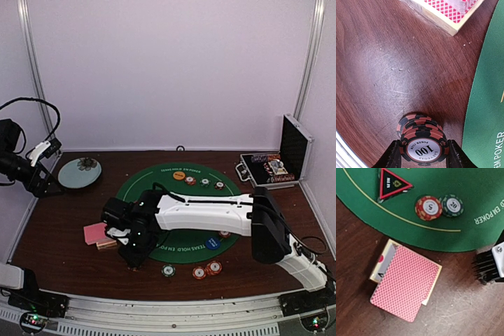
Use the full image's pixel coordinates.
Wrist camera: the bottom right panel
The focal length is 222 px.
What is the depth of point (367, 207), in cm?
34.9
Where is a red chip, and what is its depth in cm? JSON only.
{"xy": [428, 207], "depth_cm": 35.3}
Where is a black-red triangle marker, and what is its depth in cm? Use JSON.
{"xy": [392, 182], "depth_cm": 35.6}
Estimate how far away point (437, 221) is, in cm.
36.5
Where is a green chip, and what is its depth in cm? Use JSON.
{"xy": [452, 205], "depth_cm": 37.1}
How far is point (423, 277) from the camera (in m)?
0.30
